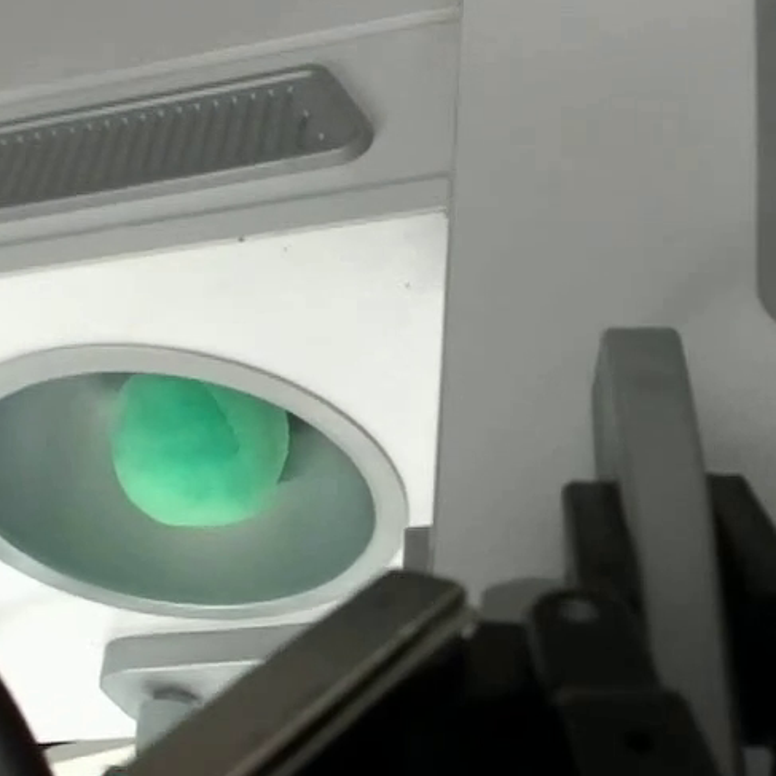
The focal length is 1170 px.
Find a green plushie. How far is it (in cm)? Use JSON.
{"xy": [201, 451], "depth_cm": 40.6}
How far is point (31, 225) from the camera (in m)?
0.34
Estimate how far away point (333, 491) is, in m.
0.43
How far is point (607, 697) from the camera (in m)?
0.10
